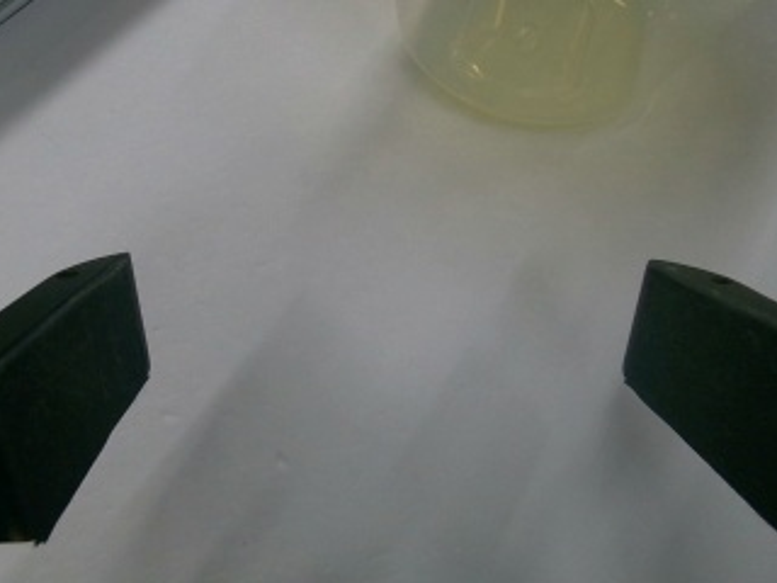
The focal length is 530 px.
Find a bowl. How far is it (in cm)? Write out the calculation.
Pixel: (532, 59)
Edges: (416, 64), (639, 64)
Size in the image = 639 - 416 = 223 px
Real size ≈ 6.6 cm
Distance = focal length × real size / size in the image = 530 × 6.6 / 223 = 15.7 cm
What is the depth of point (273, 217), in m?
0.141
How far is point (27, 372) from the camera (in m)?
0.063
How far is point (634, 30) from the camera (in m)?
0.160
